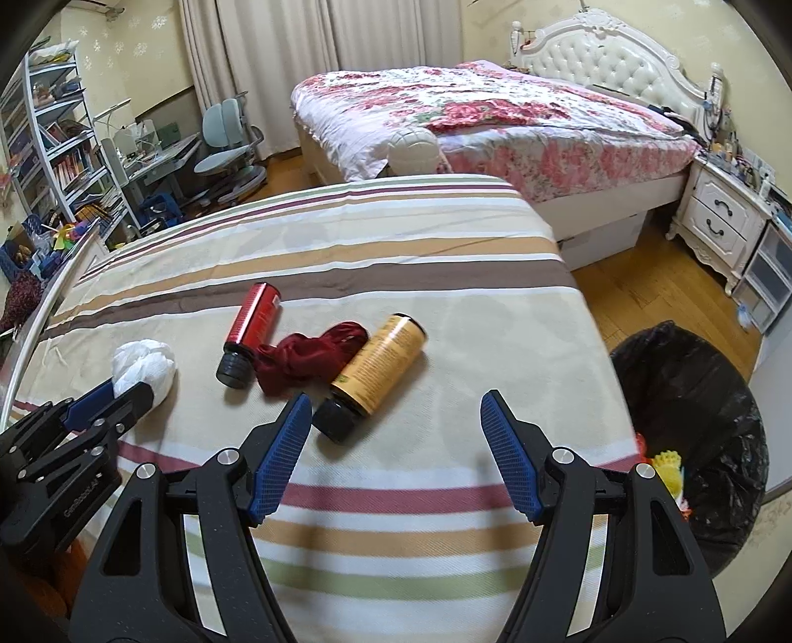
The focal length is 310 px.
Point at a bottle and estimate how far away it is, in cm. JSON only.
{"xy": [364, 383], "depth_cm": 13.5}
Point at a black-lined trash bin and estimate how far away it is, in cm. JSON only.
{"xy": [653, 362], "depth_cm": 24.5}
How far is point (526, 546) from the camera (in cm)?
9.5
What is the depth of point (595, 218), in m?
0.838
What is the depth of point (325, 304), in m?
0.200
